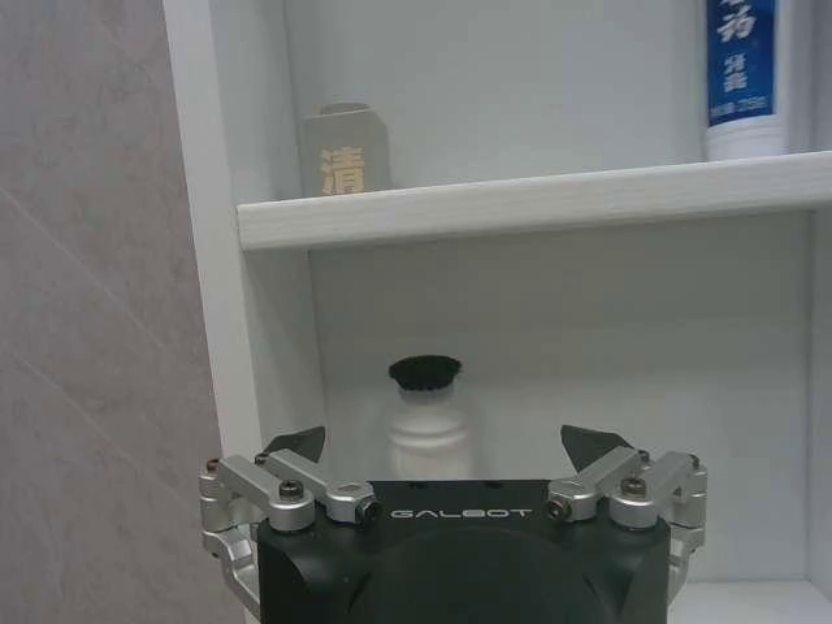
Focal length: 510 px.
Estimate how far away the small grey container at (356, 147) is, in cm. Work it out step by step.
True size ≈ 4.0 cm
Edges: (302, 151), (387, 146)
Size in pixels = √((387 - 302)² + (151 - 146)²) = 85 px
Distance = focal length × true size / size in pixels = 510 × 4.0 / 85 = 24.0 cm
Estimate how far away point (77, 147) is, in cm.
30.2
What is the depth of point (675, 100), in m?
0.261
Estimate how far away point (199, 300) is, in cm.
30.7
